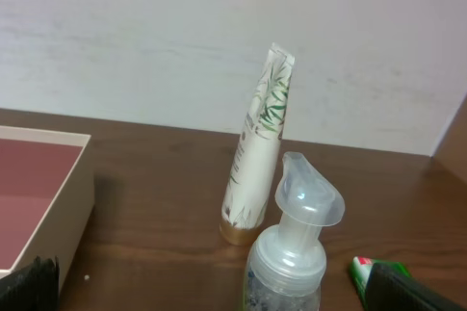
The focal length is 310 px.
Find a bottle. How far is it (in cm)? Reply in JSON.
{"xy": [287, 261], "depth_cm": 16.6}
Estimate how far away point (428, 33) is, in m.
0.55
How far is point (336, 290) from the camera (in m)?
0.32
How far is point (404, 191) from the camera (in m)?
0.52
